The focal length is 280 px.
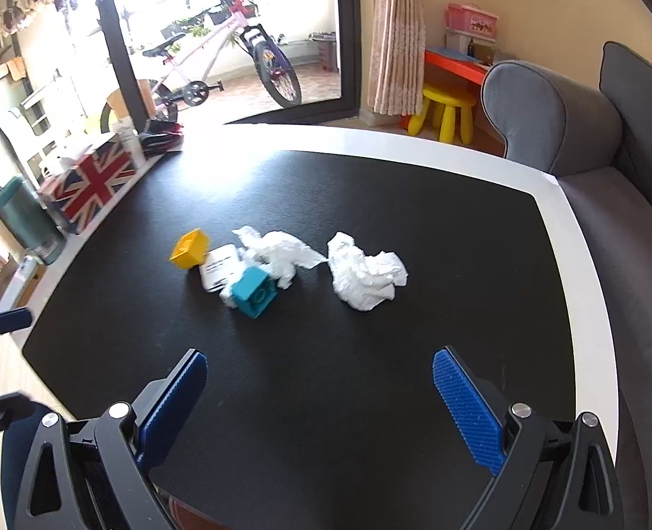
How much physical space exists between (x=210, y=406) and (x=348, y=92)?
5.110ft

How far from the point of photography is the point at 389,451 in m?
0.165

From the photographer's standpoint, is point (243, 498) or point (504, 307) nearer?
point (243, 498)

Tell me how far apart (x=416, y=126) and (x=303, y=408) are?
1441 mm

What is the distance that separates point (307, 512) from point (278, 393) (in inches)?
3.79

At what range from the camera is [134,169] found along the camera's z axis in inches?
16.50

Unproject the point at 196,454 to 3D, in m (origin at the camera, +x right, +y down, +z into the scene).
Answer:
(-0.098, 0.144, 0.163)

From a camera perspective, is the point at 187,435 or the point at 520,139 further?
the point at 520,139

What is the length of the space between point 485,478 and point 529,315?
158mm

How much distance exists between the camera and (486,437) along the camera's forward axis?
6.4cm

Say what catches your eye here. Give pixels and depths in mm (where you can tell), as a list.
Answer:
- grey sofa (617, 205)
- black table (364, 366): 207 mm
- white card (222, 266): 263 mm
- Union Jack box (89, 183): 328 mm
- teal block (255, 292): 223 mm
- green bottle (27, 219)

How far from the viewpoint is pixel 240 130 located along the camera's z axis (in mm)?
478

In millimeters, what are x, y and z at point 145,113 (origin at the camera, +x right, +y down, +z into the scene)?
(-842, -724, 992)

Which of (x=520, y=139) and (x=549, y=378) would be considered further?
(x=520, y=139)

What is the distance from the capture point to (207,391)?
19.6 cm

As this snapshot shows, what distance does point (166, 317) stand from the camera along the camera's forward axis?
239 millimetres

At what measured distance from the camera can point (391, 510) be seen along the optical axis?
13.6 cm

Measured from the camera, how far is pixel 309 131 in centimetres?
44.7
